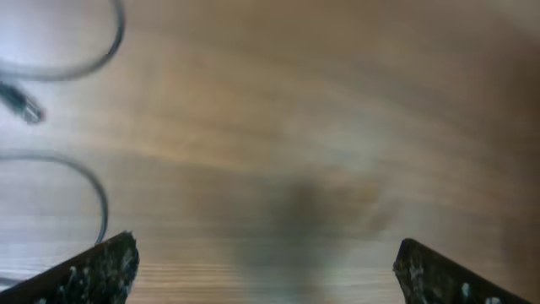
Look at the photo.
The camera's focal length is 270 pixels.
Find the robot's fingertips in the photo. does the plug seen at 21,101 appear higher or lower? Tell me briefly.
In the photo, the plug seen at 21,101 appears higher than the robot's fingertips.
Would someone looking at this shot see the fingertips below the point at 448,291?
No.
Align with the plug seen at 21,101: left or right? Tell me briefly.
Should be left.
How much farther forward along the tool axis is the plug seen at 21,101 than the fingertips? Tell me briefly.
16.6 cm.
